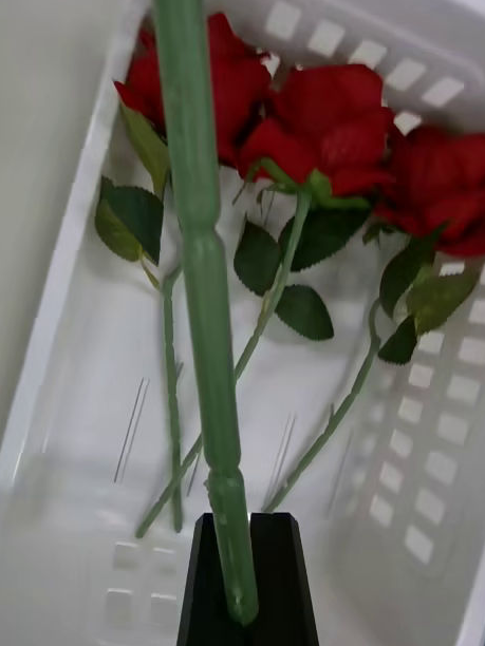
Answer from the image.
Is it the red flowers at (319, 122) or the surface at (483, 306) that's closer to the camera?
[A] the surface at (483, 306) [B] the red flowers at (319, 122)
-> B
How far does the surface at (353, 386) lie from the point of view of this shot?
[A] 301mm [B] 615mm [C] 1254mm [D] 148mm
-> A
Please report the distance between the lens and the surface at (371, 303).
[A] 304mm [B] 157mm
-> A
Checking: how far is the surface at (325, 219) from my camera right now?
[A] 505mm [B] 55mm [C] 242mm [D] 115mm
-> C
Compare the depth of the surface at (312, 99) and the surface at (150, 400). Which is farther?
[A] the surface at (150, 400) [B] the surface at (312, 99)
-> A
